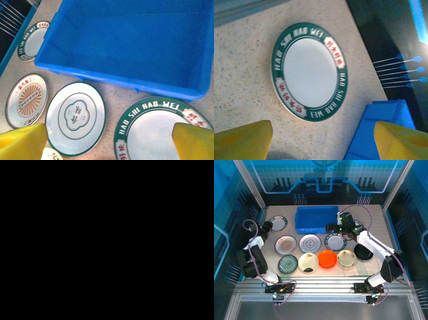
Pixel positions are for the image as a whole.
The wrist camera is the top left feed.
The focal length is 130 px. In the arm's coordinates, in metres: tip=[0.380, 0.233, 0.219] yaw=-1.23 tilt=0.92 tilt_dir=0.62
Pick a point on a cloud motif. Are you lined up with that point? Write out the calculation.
Cloud motif: pixel (75, 116)
Going straight down, the gripper lands at: (143, 135)
Offset right in the picture ≈ -0.165 m
Offset up in the picture ≈ 0.047 m
Picture right, in the arm's axes = (cos(yaw), sin(yaw)) = (cos(-1.23), sin(-1.23)) = (0.334, -0.942)
Picture up, in the arm's axes = (-sin(yaw), cos(yaw)) = (0.942, 0.334)
Move = offset right * picture right + offset up * picture up = -0.165 * (0.334, -0.942) + 0.047 * (0.942, 0.334) = (-0.011, 0.171) m
Goal = tip + move = (0.380, 0.233) + (-0.011, 0.171) = (0.369, 0.404) m
Length of the move = sqrt((-0.011)^2 + 0.171^2) = 0.171 m
Lined up (within 0.02 m)? 0.171 >= 0.02, so no
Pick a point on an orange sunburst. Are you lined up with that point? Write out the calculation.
Orange sunburst: pixel (26, 100)
Going straight down, the gripper lands at: (143, 135)
Offset right in the picture ≈ -0.357 m
Offset up in the picture ≈ 0.111 m
Picture right, in the arm's axes = (cos(yaw), sin(yaw)) = (cos(-1.23), sin(-1.23)) = (0.334, -0.942)
Picture up, in the arm's axes = (-sin(yaw), cos(yaw)) = (0.942, 0.334)
Move = offset right * picture right + offset up * picture up = -0.357 * (0.334, -0.942) + 0.111 * (0.942, 0.334) = (-0.015, 0.373) m
Goal = tip + move = (0.380, 0.233) + (-0.015, 0.373) = (0.365, 0.606) m
Length of the move = sqrt((-0.015)^2 + 0.373^2) = 0.373 m
Lined up (within 0.02 m)? 0.373 >= 0.02, so no
